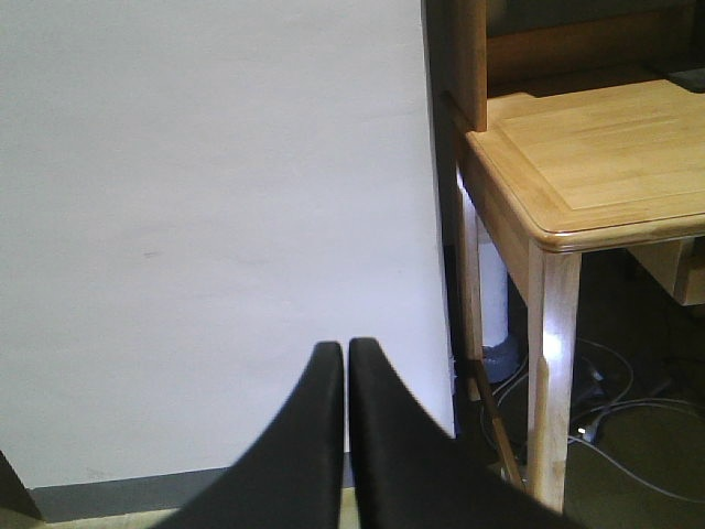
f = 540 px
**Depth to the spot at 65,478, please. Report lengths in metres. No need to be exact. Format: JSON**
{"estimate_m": 1.12}

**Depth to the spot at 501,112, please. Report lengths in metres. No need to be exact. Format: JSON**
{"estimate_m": 0.83}

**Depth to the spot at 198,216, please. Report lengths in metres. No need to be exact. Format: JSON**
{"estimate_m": 0.83}

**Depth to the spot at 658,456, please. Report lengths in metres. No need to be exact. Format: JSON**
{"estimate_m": 1.13}

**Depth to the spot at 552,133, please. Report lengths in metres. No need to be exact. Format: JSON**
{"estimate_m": 0.73}

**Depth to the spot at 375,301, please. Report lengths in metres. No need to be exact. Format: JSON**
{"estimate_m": 0.92}

